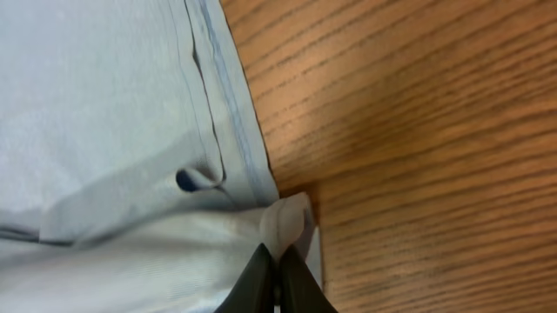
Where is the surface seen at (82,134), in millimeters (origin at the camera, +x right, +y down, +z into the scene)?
(-124, -14, 180)

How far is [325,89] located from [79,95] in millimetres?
150

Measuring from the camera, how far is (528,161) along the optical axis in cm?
13.5

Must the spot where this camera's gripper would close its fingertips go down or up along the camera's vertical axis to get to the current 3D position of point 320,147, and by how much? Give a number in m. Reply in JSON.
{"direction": "up", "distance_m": 0.039}

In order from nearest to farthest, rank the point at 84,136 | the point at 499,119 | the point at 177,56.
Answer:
the point at 499,119
the point at 177,56
the point at 84,136

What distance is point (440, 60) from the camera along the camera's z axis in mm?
134

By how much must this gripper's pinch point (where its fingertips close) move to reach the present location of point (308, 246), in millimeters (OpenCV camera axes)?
(19, 17, 67)

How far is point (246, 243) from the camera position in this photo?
6.39 inches

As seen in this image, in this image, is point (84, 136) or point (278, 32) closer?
point (278, 32)

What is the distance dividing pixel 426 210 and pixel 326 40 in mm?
103

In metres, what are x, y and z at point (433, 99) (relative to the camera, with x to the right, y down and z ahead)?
(0.078, -0.027, 0.138)

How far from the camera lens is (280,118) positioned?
15.4 centimetres

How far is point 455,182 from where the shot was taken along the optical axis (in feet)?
0.469

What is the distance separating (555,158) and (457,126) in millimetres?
46

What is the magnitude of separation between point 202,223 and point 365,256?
0.317 feet

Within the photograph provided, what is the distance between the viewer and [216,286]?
0.578ft

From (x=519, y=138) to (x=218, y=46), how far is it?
15.8 cm

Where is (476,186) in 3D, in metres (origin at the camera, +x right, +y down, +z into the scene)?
(0.101, 0.016, 0.141)

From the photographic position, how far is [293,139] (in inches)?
6.09

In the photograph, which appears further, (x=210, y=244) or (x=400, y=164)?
(x=210, y=244)

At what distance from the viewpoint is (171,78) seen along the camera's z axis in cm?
16.1

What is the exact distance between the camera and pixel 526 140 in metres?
0.133

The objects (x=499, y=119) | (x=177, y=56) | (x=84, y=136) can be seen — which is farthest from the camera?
(x=84, y=136)

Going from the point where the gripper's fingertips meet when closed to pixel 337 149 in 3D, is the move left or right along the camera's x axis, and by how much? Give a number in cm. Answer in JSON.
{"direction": "right", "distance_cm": 3.3}

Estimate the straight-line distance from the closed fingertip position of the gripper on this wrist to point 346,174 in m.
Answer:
0.074

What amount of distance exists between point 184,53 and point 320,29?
76 mm

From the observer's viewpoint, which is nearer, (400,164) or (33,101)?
(400,164)
